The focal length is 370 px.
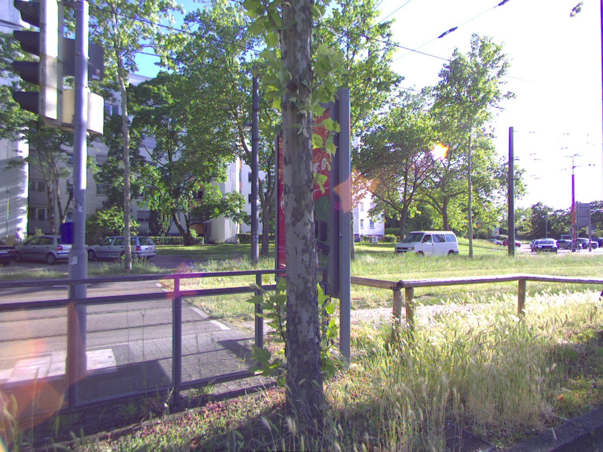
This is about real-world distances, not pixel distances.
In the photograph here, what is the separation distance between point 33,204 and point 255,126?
42723 millimetres

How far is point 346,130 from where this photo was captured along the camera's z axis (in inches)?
148

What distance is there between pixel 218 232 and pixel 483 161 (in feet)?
91.3

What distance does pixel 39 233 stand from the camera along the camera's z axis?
104 feet

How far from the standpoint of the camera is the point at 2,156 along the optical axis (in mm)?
30723

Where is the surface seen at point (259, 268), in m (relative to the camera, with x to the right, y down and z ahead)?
(-0.36, 0.35, 3.13)

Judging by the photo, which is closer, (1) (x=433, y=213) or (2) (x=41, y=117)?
(2) (x=41, y=117)

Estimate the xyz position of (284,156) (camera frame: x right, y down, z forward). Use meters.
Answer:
(-0.11, -0.42, 2.35)

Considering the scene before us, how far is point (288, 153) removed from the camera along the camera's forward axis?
7.66 feet

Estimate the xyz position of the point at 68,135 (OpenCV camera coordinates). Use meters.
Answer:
(-2.20, -0.82, 3.42)

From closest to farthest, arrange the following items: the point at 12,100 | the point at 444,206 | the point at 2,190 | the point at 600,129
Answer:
the point at 12,100 → the point at 600,129 → the point at 2,190 → the point at 444,206

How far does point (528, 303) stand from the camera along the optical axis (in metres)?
6.06

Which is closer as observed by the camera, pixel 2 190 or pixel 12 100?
pixel 12 100

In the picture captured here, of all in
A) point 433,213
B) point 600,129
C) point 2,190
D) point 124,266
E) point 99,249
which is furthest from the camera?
point 433,213

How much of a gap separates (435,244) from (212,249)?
16224mm

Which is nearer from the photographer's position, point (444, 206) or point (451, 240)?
point (451, 240)

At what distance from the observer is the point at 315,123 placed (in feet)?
7.76

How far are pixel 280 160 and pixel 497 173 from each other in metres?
37.9

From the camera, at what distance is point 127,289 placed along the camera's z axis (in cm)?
906

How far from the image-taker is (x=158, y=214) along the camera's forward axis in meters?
38.3

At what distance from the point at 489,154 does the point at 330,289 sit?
30923 millimetres

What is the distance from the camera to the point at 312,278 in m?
3.95

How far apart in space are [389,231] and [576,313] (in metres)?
67.6
